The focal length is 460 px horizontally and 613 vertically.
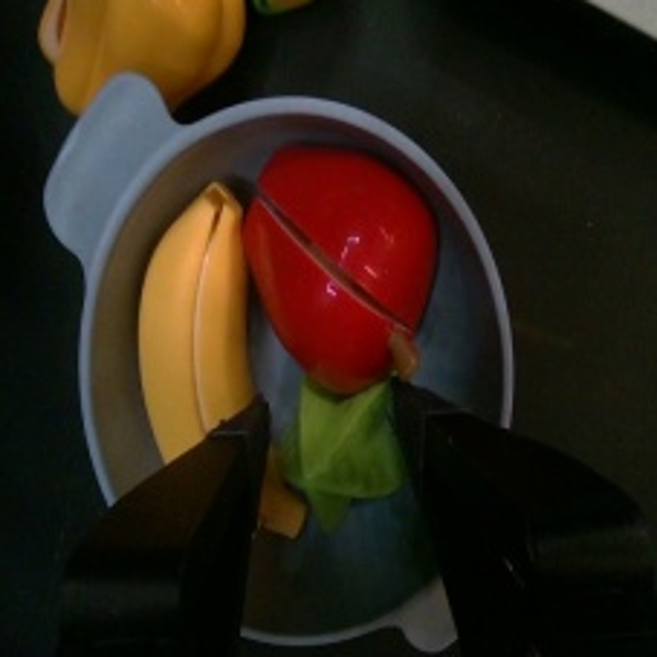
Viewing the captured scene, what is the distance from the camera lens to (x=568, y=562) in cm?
7.1

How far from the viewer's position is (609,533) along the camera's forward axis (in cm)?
7.2

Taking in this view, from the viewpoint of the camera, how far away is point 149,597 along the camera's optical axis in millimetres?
68

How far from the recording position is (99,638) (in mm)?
67

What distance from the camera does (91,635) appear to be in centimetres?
6.7

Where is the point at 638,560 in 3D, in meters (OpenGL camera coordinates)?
(0.049, -0.028, -0.072)

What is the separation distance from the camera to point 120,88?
111mm

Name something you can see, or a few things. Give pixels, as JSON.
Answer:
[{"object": "starfruit", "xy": [183, 328]}, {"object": "yellow-orange fruit", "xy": [140, 24]}, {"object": "grey-blue bowl", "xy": [111, 169]}]

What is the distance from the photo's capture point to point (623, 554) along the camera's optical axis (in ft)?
0.235

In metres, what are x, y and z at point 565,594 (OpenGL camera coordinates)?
(0.038, -0.032, -0.071)

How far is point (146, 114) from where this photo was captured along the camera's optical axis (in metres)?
0.111
